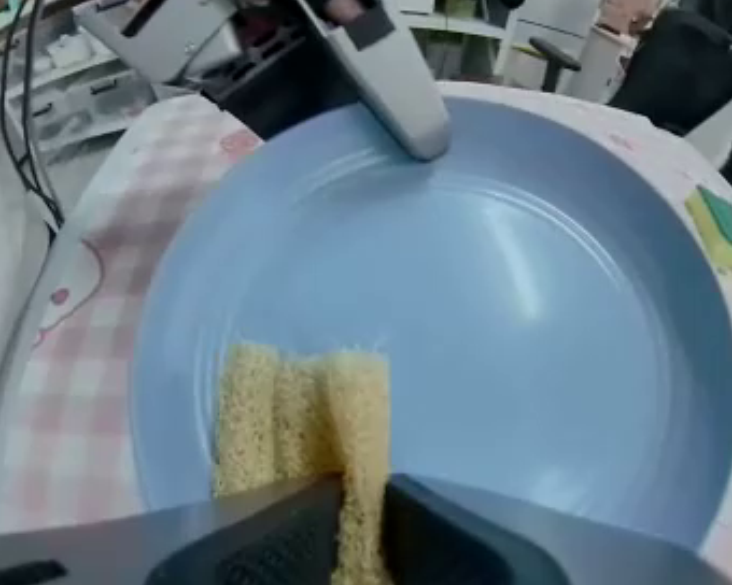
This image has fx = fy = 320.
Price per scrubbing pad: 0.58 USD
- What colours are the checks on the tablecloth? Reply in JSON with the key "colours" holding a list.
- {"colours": ["pink", "white"]}
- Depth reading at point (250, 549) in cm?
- about 5.6 cm
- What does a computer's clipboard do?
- A clipboard temporarily holds data that you copy or cut so you can paste it elsewhere.
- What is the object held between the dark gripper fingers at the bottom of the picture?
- It is a piece of tan, rough-textured loofah-like scrubber.
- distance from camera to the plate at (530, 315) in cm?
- about 14.3 cm
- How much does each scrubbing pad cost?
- Each scrubbing pad costs 0.58 USD.
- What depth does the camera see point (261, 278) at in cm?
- about 14.2 cm
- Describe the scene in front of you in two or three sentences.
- A large, round blue plate sits on a table covered with a pink and white checked cloth. Your gripper is holding a tan scrubber over the plate, while another gripper touches the plate's far edge. Shelves, drawers and a dark chair can be seen in the background.
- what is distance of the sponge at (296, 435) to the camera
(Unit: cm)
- about 11.2 cm
